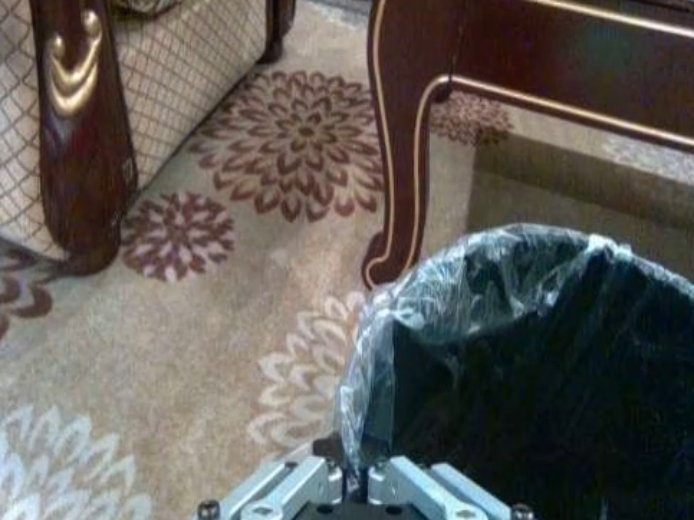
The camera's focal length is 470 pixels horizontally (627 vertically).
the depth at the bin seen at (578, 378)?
Roughly 249 mm
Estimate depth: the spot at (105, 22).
Roughly 686 mm
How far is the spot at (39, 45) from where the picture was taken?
Roughly 608 mm
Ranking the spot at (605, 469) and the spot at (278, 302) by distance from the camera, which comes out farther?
The spot at (278, 302)
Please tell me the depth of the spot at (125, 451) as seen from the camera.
Roughly 603 mm
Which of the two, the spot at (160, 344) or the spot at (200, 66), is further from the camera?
The spot at (200, 66)
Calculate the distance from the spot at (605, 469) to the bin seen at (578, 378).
Roughly 42 mm
